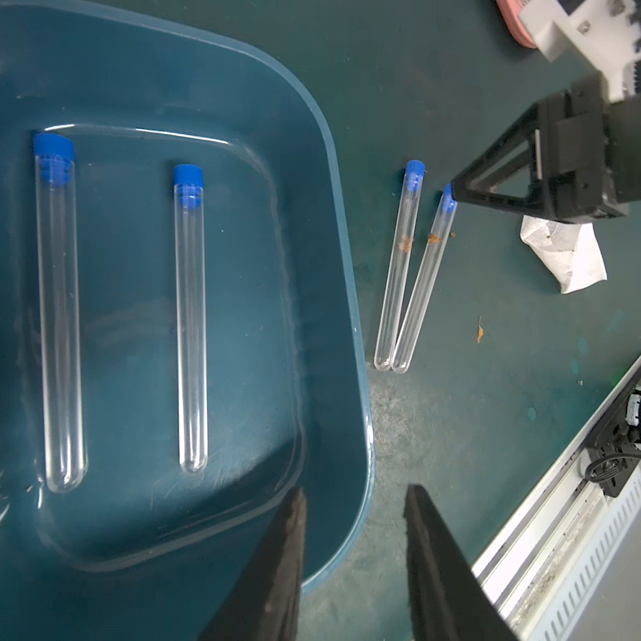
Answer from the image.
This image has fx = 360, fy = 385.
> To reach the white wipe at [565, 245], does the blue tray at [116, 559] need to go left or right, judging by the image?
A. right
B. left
A
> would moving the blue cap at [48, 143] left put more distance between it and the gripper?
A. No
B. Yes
B
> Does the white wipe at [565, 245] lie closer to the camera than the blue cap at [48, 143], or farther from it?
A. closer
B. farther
B
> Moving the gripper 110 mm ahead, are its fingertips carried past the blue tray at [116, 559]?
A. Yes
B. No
A
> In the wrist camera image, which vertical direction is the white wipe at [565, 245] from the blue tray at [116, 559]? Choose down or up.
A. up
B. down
A
